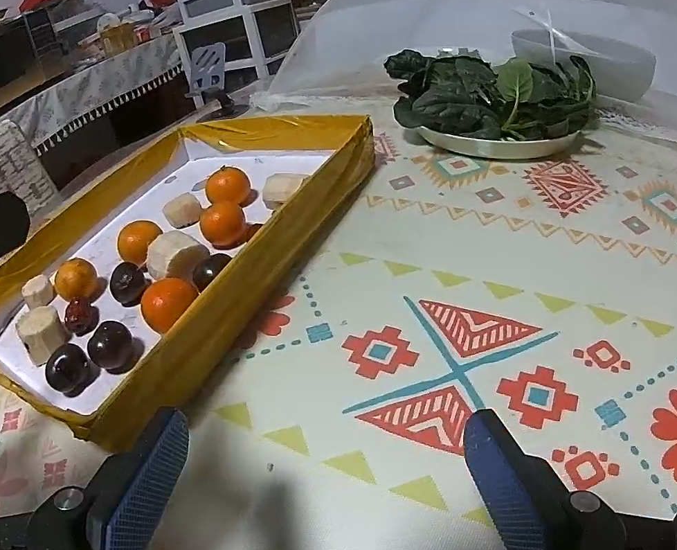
Has pixel (499, 76) got more than 20 cm of space between it and the camera?
yes
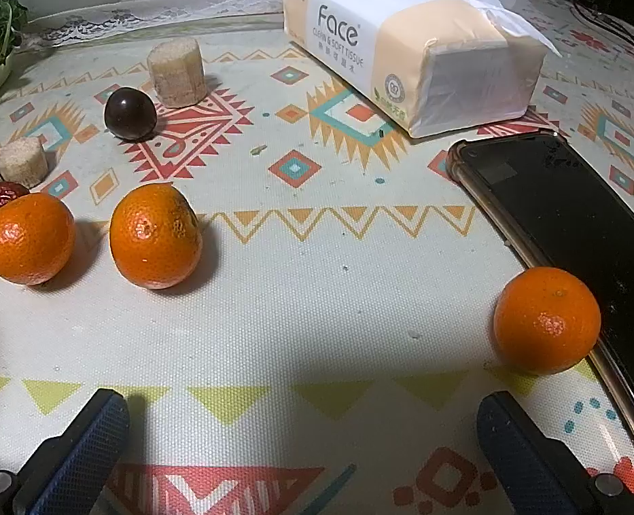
Has the lone orange at (546, 319) got more than 4.4 cm of space between it and the camera?
yes
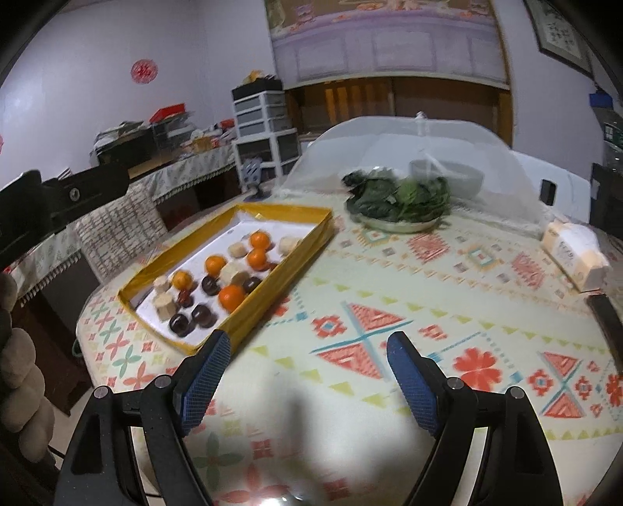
Has the shallow yellow-rimmed tray at (304, 249) got more than 20 cm of space between it and the camera?
yes
